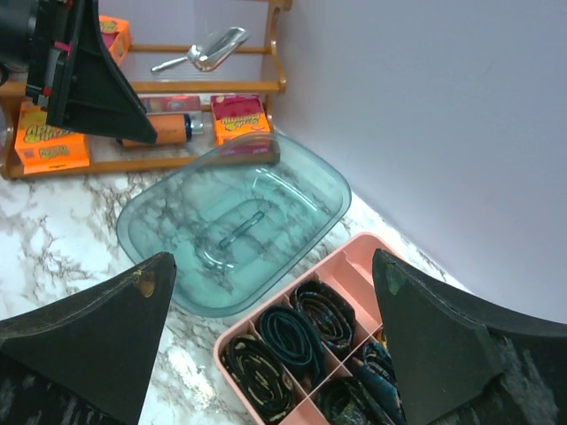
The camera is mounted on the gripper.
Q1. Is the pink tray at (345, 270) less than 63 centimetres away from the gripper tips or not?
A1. Yes.

